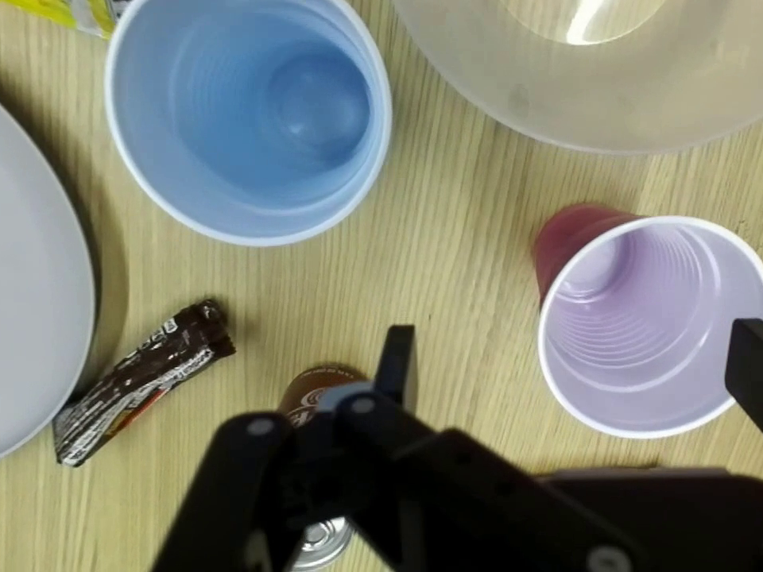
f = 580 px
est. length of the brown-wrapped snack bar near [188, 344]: 12.1 cm
